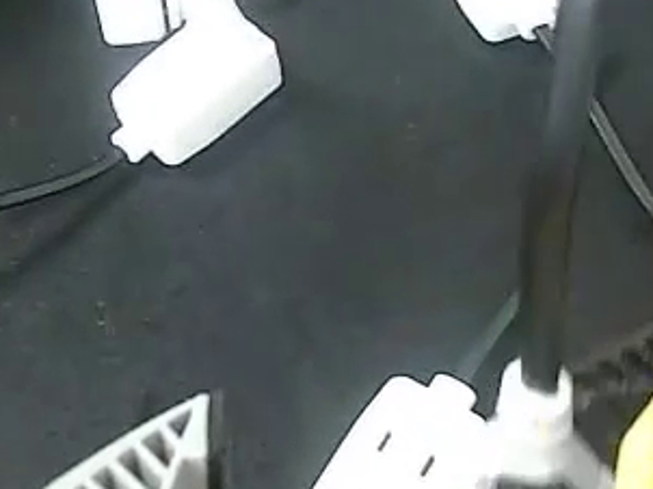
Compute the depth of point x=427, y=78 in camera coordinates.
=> 302 mm
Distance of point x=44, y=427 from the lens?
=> 260 mm
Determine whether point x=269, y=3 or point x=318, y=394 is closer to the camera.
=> point x=318, y=394
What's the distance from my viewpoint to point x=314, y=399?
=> 259 mm
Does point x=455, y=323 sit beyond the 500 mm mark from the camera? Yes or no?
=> no
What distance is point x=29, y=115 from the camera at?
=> 306 mm
